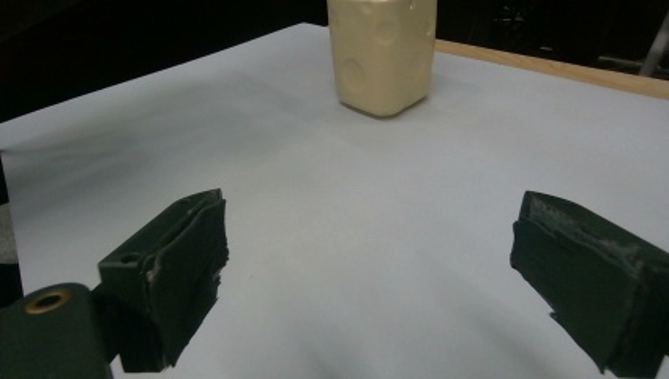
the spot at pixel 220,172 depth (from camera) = 30 centimetres
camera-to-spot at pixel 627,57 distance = 144 centimetres
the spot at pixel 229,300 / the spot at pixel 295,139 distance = 17 centimetres
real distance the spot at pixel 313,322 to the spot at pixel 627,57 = 188 centimetres
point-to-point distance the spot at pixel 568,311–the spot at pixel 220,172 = 28 centimetres
